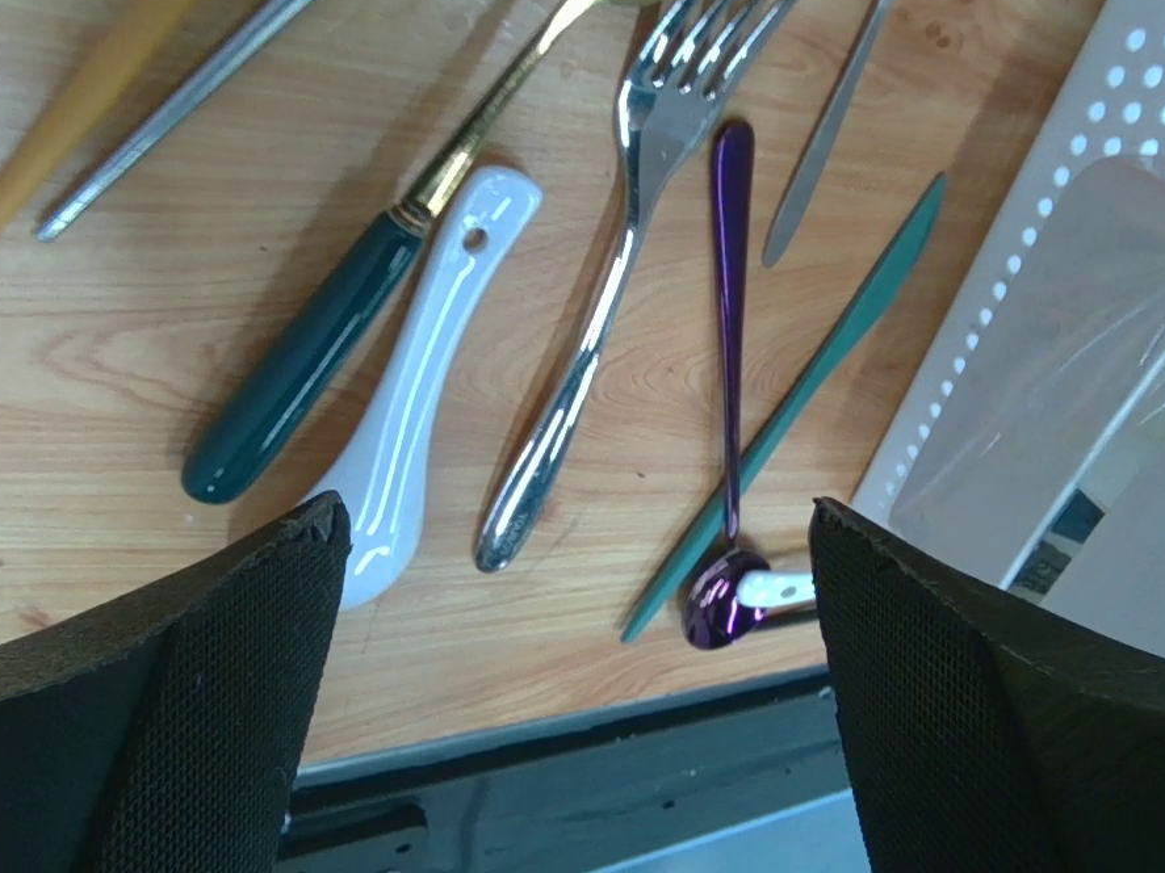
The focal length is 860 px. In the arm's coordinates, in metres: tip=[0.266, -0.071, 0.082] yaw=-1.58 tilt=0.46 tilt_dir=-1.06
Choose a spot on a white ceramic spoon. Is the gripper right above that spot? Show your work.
White ceramic spoon: at (378, 474)
Where the gripper would land: (464, 323)
Error right in the image ≈ -0.026 m
Error up in the image ≈ -0.032 m
Image right, in the arm's axes = (cos(yaw), sin(yaw)) = (cos(-1.58), sin(-1.58)) = (-0.009, -1.000)
Image up, in the arm's axes = (-sin(yaw), cos(yaw)) = (1.000, -0.009)
Move = error right × image right + error up × image up = -0.026 × (-0.009, -1.000) + (-0.032) × (1.000, -0.009) = (-0.032, 0.026) m
Goal = tip + move = (0.266, -0.071) + (-0.032, 0.026) = (0.234, -0.045) m
Distance to move = √((-0.032)² + 0.026²) = 0.041 m
Lined up (within 0.02 m)? 0.041 ≥ 0.02, so no
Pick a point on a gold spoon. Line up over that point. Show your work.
Gold spoon: at (297, 369)
Where the gripper would land: (464, 323)
Error right in the image ≈ -0.039 m
Error up in the image ≈ 0.002 m
Image right, in the arm's axes = (cos(yaw), sin(yaw)) = (cos(-1.58), sin(-1.58)) = (-0.009, -1.000)
Image up, in the arm's axes = (-sin(yaw), cos(yaw)) = (1.000, -0.009)
Move = error right × image right + error up × image up = -0.039 × (-0.009, -1.000) + 0.002 × (1.000, -0.009) = (0.002, 0.039) m
Goal = tip + move = (0.266, -0.071) + (0.002, 0.039) = (0.268, -0.032) m
Distance to move = √(0.002² + 0.039²) = 0.039 m
Lined up before moving (within 0.02 m)? 0.039 ≥ 0.02, so no
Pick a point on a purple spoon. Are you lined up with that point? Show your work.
Purple spoon: at (717, 618)
Where the gripper would land: (464, 323)
Error right in the image ≈ 0.088 m
Error up in the image ≈ -0.151 m
Image right, in the arm's axes = (cos(yaw), sin(yaw)) = (cos(-1.58), sin(-1.58)) = (-0.009, -1.000)
Image up, in the arm's axes = (-sin(yaw), cos(yaw)) = (1.000, -0.009)
Move = error right × image right + error up × image up = 0.088 × (-0.009, -1.000) + (-0.151) × (1.000, -0.009) = (-0.152, -0.087) m
Goal = tip + move = (0.266, -0.071) + (-0.152, -0.087) = (0.114, -0.158) m
Distance to move = √((-0.152)² + (-0.087)²) = 0.175 m
Lined up (within 0.02 m)? 0.175 ≥ 0.02, so no
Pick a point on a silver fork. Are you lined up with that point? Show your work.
Silver fork: at (688, 70)
Where the gripper would land: (464, 323)
Error right in the image ≈ 0.055 m
Error up in the image ≈ 0.052 m
Image right, in the arm's axes = (cos(yaw), sin(yaw)) = (cos(-1.58), sin(-1.58)) = (-0.009, -1.000)
Image up, in the arm's axes = (-sin(yaw), cos(yaw)) = (1.000, -0.009)
Move = error right × image right + error up × image up = 0.055 × (-0.009, -1.000) + 0.052 × (1.000, -0.009) = (0.052, -0.055) m
Goal = tip + move = (0.266, -0.071) + (0.052, -0.055) = (0.318, -0.126) m
Distance to move = √(0.052² + (-0.055)²) = 0.076 m
Lined up (within 0.02 m)? 0.076 ≥ 0.02, so no
